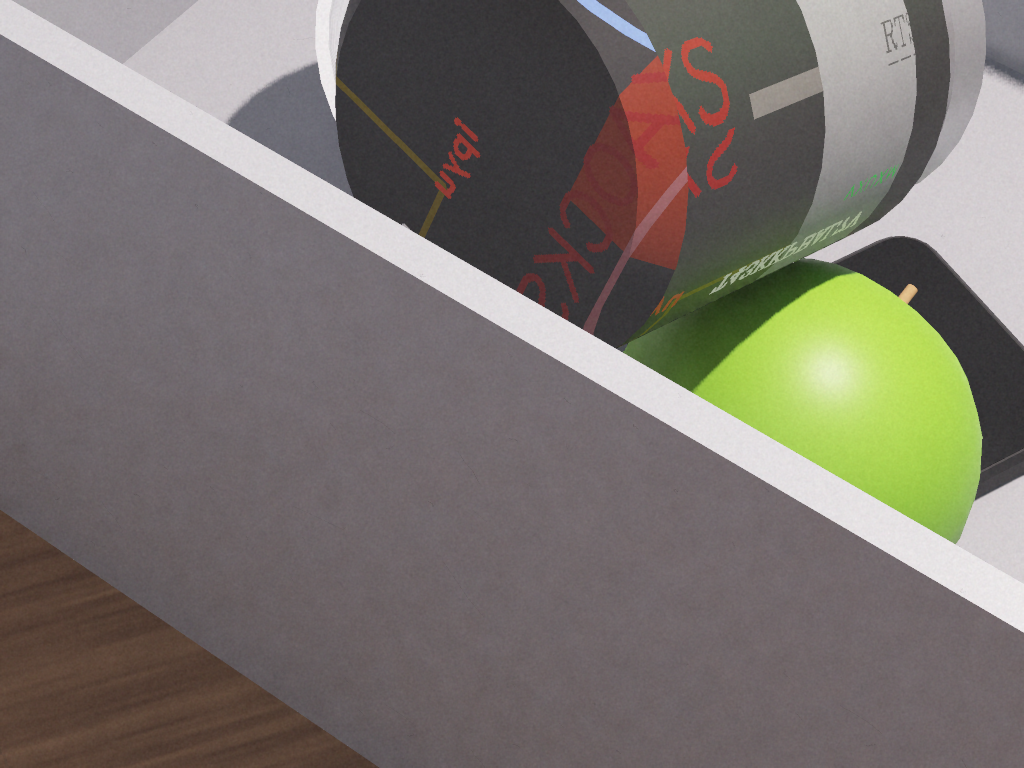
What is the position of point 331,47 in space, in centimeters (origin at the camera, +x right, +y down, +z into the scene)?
(-4.1, -7.6, 58.4)

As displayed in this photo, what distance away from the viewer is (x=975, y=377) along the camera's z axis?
0.59 m

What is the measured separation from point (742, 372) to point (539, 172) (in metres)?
0.07

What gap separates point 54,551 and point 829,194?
201 mm

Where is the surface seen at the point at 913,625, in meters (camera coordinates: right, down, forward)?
(0.058, 0.035, 0.376)

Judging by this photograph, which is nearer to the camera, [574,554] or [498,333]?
[498,333]

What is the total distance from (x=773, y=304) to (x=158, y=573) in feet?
0.47

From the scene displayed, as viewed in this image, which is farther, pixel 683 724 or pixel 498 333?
pixel 683 724

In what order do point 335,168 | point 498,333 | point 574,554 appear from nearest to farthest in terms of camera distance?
point 498,333 < point 574,554 < point 335,168

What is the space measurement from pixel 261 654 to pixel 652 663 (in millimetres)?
131

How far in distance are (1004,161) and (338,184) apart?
0.16m

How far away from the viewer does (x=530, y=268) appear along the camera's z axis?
1.506 feet

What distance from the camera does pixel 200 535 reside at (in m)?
0.52

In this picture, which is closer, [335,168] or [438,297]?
[438,297]

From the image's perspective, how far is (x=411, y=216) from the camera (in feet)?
1.56

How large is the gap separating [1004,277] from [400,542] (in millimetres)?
213

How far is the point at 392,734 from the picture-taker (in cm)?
52.4

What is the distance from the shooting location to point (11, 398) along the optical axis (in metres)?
0.53

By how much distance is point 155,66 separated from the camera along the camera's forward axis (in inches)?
26.09

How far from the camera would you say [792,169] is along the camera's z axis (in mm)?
459

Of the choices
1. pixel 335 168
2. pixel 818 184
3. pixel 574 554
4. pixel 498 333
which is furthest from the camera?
pixel 335 168

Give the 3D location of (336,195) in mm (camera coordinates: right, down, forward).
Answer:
(-28, -30, 410)

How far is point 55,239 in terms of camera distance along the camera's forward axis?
0.47 m
